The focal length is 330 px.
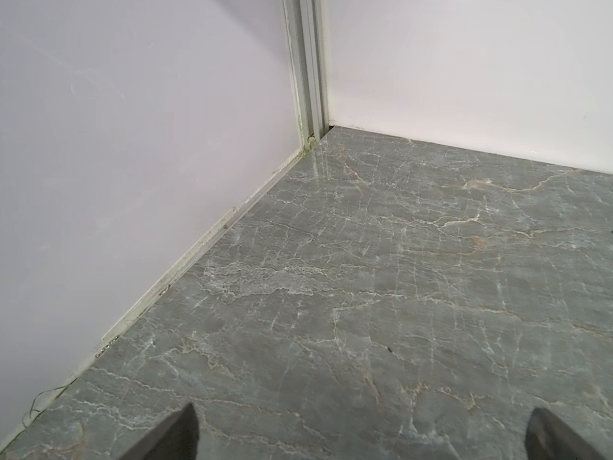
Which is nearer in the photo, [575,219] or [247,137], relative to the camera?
[575,219]

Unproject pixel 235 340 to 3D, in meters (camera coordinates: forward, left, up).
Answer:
(0.236, 0.047, -0.072)

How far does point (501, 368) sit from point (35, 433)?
281 millimetres

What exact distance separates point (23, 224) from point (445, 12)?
40.8 cm

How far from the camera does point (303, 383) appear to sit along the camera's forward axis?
206 mm

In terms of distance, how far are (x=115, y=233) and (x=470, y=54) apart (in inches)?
15.20

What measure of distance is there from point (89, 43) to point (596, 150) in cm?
47.6

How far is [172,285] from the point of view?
0.286 metres

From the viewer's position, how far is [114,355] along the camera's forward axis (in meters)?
0.245

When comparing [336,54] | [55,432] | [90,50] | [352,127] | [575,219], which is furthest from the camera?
[352,127]

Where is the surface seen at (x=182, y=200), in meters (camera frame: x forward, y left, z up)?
(0.327, 0.111, 0.024)

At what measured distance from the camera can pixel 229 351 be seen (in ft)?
0.757

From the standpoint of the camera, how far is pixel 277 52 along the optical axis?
40.7 centimetres

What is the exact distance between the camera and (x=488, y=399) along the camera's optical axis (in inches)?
7.02

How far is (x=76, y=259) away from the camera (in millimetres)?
257

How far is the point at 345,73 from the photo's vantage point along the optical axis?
44.2cm

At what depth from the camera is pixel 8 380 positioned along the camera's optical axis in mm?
231

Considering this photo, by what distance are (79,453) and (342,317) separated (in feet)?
0.547

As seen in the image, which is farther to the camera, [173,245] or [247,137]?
[247,137]

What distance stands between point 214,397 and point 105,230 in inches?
5.76

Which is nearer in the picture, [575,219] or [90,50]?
[90,50]

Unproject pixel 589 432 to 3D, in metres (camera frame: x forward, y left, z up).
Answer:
(0.156, -0.155, -0.104)

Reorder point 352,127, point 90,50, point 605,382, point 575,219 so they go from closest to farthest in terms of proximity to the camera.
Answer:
point 605,382 → point 90,50 → point 575,219 → point 352,127
